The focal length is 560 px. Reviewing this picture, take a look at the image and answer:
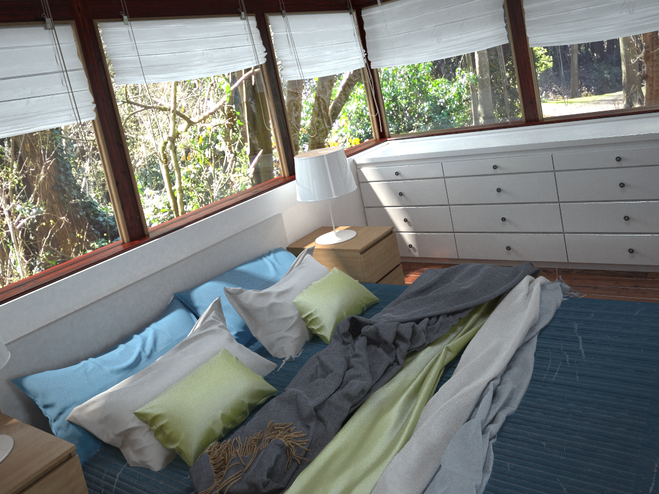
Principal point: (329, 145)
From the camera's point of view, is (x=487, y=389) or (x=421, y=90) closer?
(x=487, y=389)

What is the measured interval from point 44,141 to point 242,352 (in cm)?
138

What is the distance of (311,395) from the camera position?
2100mm

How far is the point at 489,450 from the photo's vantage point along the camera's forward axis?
1.77 m

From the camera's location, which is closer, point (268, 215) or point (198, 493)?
point (198, 493)

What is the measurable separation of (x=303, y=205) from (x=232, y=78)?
1.02m

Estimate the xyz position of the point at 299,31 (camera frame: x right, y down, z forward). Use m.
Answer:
(-0.23, -0.87, 4.29)

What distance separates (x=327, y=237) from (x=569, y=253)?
5.26 ft

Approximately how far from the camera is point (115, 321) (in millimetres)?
2721

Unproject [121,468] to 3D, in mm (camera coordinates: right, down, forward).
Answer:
(-778, 1209, 2098)

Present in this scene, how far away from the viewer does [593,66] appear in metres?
4.05

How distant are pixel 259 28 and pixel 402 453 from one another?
2947 mm

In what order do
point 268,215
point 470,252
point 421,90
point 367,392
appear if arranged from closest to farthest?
point 367,392 → point 268,215 → point 470,252 → point 421,90

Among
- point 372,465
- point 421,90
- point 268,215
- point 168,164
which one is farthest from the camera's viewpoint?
point 421,90

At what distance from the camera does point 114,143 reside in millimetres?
2992

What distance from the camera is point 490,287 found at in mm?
2726

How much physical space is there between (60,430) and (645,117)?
12.5 ft

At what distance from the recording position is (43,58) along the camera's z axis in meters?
2.71

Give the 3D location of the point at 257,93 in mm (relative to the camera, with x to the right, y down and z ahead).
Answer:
(-501, -360, 3921)

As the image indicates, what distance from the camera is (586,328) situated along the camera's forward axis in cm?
241

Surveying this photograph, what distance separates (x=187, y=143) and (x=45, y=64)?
935mm

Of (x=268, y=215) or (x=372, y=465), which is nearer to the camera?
(x=372, y=465)

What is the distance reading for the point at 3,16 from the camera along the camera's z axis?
102 inches
